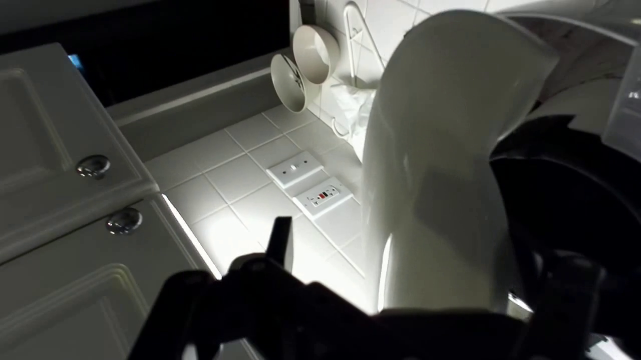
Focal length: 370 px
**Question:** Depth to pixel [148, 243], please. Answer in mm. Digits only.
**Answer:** 342

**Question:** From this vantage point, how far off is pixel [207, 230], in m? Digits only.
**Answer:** 0.721

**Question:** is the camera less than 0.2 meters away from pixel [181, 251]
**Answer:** No.

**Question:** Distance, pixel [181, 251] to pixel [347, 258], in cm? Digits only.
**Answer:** 41.6

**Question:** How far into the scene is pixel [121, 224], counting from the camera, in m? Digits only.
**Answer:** 0.347

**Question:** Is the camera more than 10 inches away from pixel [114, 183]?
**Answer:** Yes.

